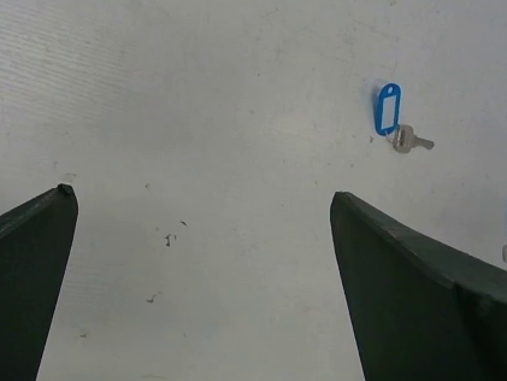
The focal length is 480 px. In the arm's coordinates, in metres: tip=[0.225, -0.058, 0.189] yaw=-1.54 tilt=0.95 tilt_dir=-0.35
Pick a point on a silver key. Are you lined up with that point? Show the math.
Silver key: at (405, 140)
Spot straight below the gripper: (87, 164)
Offset right in the image: about 0.285 m
Offset up in the image: about 0.015 m
Image right, in the arm's axes = (cos(yaw), sin(yaw)) = (cos(-1.54), sin(-1.54)) = (0.031, -1.000)
Image up, in the arm's axes = (-sin(yaw), cos(yaw)) = (1.000, 0.031)
Move = offset right * image right + offset up * image up = 0.285 * (0.031, -1.000) + 0.015 * (1.000, 0.031) = (0.024, -0.285) m
New position = tip + move = (0.225, -0.058) + (0.024, -0.285) = (0.249, -0.343) m
Distance to move = sqrt(0.024^2 + (-0.285)^2) = 0.286 m
Lined up (within 0.02 m)? 0.286 >= 0.02, so no
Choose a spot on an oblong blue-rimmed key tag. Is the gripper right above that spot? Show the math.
Oblong blue-rimmed key tag: at (389, 100)
Spot straight below the gripper: (87, 164)
Offset right in the image: about 0.261 m
Offset up in the image: about 0.050 m
Image right, in the arm's axes = (cos(yaw), sin(yaw)) = (cos(-1.54), sin(-1.54)) = (0.031, -1.000)
Image up, in the arm's axes = (-sin(yaw), cos(yaw)) = (1.000, 0.031)
Move = offset right * image right + offset up * image up = 0.261 * (0.031, -1.000) + 0.050 * (1.000, 0.031) = (0.058, -0.259) m
New position = tip + move = (0.225, -0.058) + (0.058, -0.259) = (0.283, -0.317) m
Distance to move = sqrt(0.058^2 + (-0.259)^2) = 0.265 m
Lined up (within 0.02 m)? 0.265 >= 0.02, so no
